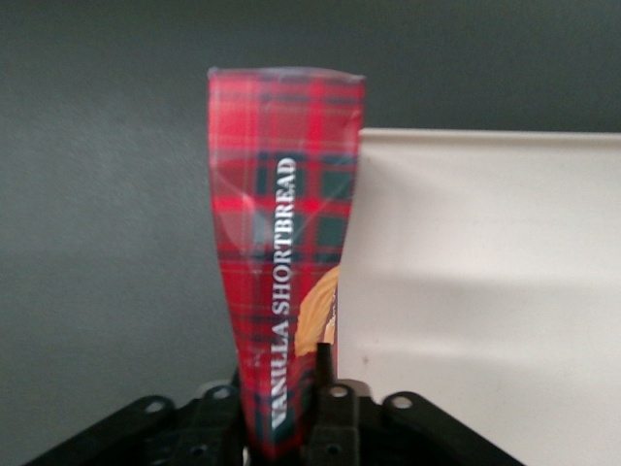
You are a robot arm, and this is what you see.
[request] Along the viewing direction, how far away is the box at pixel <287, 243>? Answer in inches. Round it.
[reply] Approximately 4 inches
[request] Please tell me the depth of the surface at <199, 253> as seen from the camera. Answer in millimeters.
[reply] Approximately 215 millimeters
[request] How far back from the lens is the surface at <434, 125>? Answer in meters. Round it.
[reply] Approximately 0.21 meters
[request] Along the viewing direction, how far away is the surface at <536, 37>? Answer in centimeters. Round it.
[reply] Approximately 21 centimeters
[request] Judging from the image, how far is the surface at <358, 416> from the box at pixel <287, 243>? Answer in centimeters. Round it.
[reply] Approximately 5 centimeters
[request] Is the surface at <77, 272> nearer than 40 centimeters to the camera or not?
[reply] Yes
